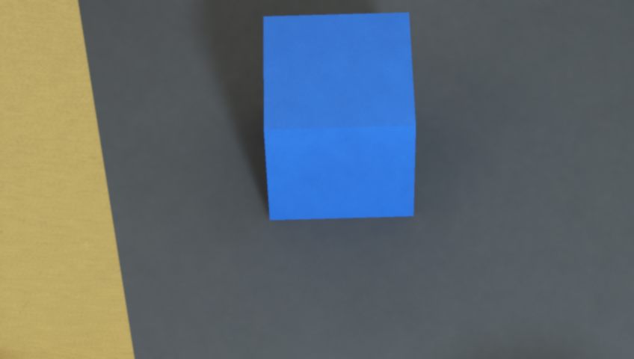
<question>From end to end, how long is the cube at (339,116)?</question>
<answer>approx. 6.2 centimeters</answer>
<question>In this image, is the cube at (339,116) narrower than 7 centimeters?</question>
<answer>yep</answer>
<question>Depth to the cube at (339,116), please.</question>
<answer>approx. 61.4 centimeters</answer>
